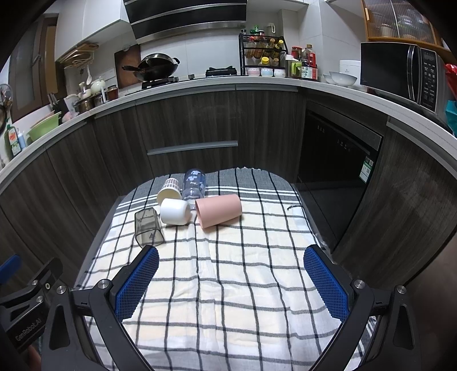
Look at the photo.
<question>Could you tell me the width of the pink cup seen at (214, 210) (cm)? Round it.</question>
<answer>Approx. 7 cm</answer>
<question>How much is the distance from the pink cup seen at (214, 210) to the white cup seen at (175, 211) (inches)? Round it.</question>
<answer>Approx. 4 in</answer>
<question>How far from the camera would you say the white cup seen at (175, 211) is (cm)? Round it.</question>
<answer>Approx. 42 cm</answer>
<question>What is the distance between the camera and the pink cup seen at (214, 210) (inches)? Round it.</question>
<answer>Approx. 16 in</answer>
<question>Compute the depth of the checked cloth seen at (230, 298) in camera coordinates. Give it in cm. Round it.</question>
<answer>Approx. 29 cm</answer>
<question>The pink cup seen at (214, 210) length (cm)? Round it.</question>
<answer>Approx. 11 cm</answer>
